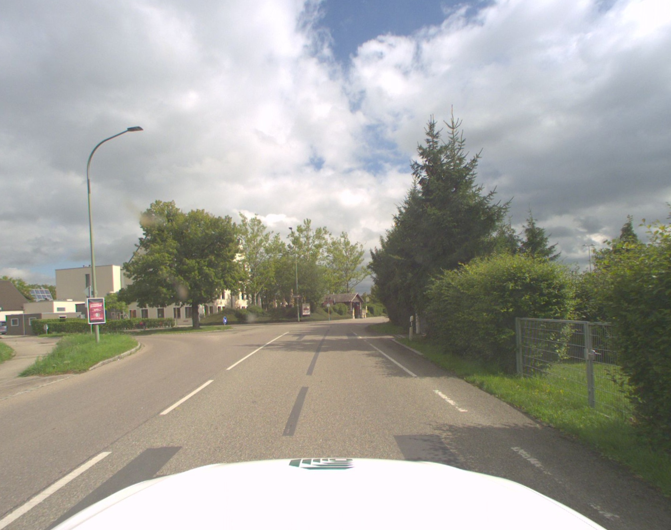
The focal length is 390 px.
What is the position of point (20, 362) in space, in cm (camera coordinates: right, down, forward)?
(-1289, 389, 1484)

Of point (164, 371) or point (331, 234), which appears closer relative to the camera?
point (164, 371)

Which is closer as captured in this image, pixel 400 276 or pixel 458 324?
pixel 458 324

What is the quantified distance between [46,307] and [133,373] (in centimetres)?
6032

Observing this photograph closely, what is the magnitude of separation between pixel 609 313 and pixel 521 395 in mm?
2331

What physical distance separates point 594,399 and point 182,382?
7618 millimetres

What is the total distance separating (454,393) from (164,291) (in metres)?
27.5

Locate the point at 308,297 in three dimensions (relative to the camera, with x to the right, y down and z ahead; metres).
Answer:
(-3.51, 4.00, 47.83)

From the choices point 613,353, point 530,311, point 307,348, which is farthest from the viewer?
point 307,348

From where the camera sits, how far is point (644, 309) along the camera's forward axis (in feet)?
13.8

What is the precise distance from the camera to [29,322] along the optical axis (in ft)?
149

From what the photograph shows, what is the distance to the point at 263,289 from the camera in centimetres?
5507

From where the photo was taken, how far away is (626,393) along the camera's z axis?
4582 millimetres

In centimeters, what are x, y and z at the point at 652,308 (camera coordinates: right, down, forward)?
(318, 45, 407)

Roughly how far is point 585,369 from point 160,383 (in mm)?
7935

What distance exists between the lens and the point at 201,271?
3076 cm

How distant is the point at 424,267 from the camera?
645 inches

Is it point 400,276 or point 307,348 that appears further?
point 400,276

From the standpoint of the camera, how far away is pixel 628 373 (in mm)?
4517

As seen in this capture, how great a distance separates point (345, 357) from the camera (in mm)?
11935

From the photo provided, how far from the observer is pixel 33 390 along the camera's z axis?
7586mm

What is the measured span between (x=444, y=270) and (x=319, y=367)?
17.9ft

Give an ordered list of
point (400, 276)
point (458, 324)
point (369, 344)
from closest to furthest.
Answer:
point (458, 324) → point (369, 344) → point (400, 276)
